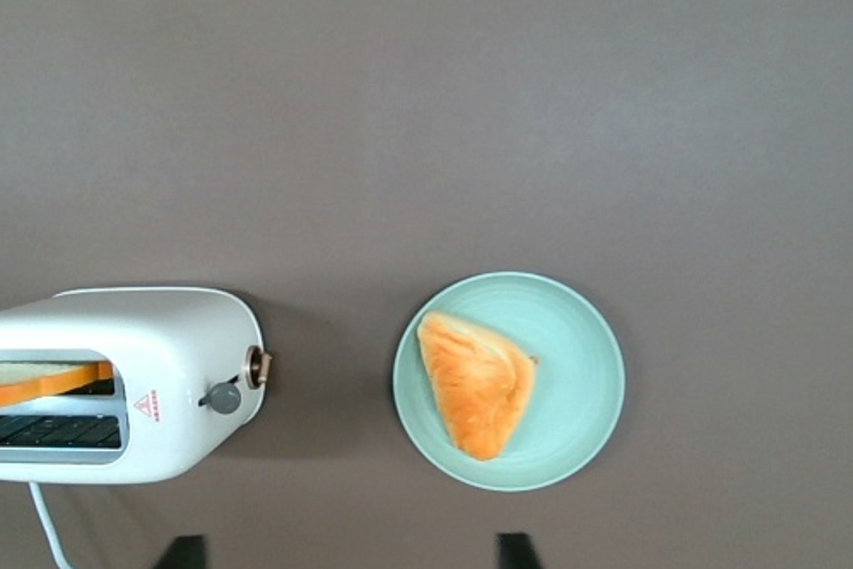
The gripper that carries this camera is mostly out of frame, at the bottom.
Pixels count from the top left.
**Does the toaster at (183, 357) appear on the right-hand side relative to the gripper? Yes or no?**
no

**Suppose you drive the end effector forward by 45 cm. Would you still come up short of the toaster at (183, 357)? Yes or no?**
no

